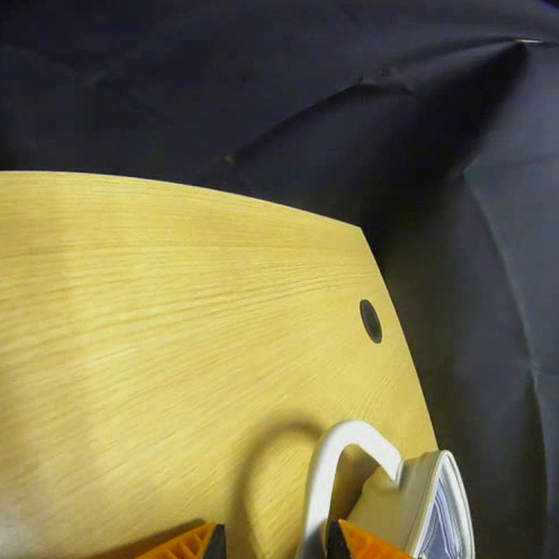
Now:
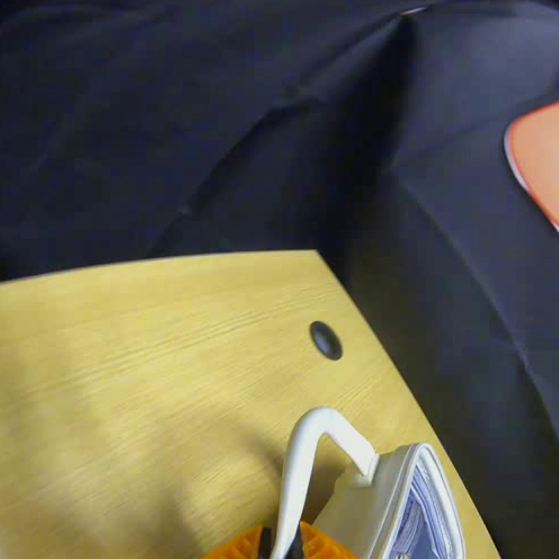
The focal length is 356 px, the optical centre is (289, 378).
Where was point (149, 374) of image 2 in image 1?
[231, 331]
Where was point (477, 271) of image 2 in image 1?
[515, 287]
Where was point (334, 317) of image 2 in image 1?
[376, 299]
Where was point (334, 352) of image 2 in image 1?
[375, 335]
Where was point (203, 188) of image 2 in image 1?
[256, 141]
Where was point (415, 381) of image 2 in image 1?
[426, 379]
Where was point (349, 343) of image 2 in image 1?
[386, 329]
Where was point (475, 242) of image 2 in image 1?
[520, 260]
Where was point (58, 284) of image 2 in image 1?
[135, 193]
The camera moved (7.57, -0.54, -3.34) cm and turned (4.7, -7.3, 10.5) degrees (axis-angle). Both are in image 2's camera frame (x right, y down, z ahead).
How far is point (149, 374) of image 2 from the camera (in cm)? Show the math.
In image 1: (231, 331)
Lens distortion: too large to triangulate
Depth by eye ≈ 20.4 cm
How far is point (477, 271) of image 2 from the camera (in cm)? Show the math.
In image 1: (515, 287)
Lens distortion: too large to triangulate
Depth by eye ≈ 39.0 cm
